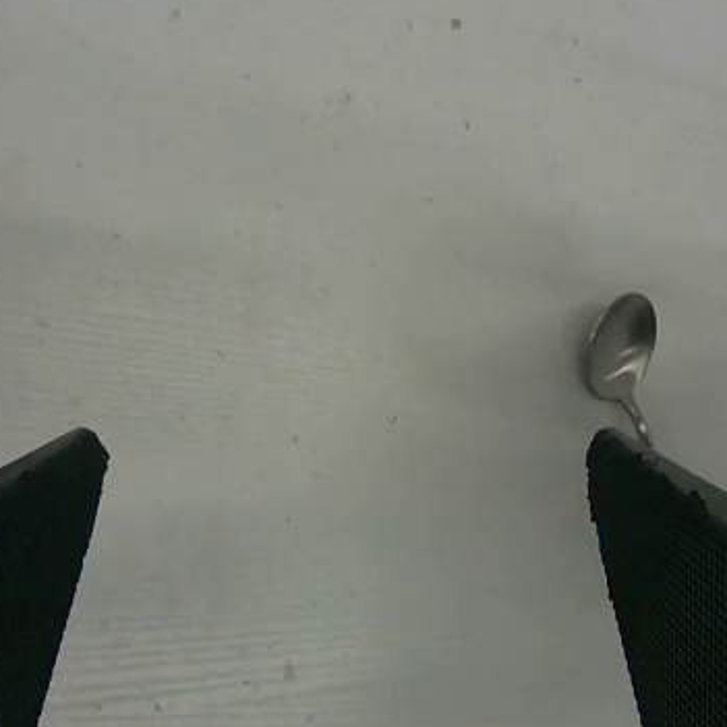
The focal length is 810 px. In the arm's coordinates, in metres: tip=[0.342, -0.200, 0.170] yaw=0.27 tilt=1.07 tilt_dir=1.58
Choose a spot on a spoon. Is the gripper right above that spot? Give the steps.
Spoon: at (622, 340)
Where the gripper would land: (159, 492)
Gap right in the picture ≈ 0.200 m
Gap up in the picture ≈ 0.070 m
Picture right, in the arm's axes = (cos(yaw), sin(yaw)) = (cos(0.27), sin(0.27)) = (0.964, 0.267)
Picture up, in the arm's axes = (-sin(yaw), cos(yaw)) = (-0.267, 0.964)
Move = gap right · picture right + gap up · picture up = 0.200 · (0.964, 0.267) + 0.070 · (-0.267, 0.964) = (0.174, 0.121) m
New position = tip + move = (0.342, -0.200) + (0.174, 0.121) = (0.516, -0.079) m
Distance to move = √(0.174² + 0.121²) = 0.212 m
Lined up (within 0.02 m)? 0.212 ≥ 0.02, so no
